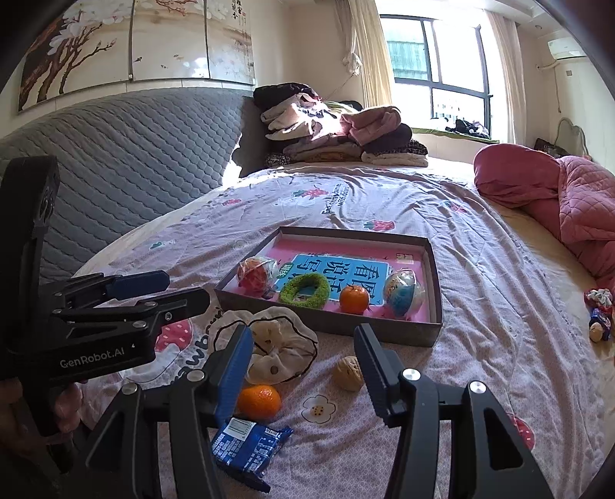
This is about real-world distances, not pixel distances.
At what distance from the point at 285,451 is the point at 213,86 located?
5.911 ft

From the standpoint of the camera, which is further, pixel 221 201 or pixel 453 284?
pixel 221 201

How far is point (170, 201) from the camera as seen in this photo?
0.811 meters

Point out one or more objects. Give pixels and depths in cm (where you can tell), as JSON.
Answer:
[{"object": "walnut", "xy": [348, 373], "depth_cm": 20.1}, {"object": "window", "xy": [442, 65]}, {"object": "grey padded headboard", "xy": [115, 161], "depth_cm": 56.2}, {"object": "blue snack packet", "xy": [248, 447], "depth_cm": 14.5}]

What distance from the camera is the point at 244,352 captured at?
0.328 feet

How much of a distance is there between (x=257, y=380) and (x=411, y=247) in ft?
1.146

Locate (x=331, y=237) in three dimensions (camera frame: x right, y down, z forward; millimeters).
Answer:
(52, -62, 462)

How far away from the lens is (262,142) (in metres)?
1.329

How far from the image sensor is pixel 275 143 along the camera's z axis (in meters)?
1.358

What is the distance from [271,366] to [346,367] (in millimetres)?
70

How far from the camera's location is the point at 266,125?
1345mm

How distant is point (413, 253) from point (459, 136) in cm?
275.5

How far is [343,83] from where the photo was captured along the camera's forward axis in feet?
6.825

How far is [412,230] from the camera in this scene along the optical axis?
1.590 ft

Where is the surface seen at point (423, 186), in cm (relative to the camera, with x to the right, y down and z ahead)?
(41.7, -29.0, 72.3)

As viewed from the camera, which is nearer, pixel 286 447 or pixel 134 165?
pixel 286 447

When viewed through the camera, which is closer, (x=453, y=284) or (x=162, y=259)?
(x=453, y=284)

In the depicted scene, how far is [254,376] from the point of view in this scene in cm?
20.0
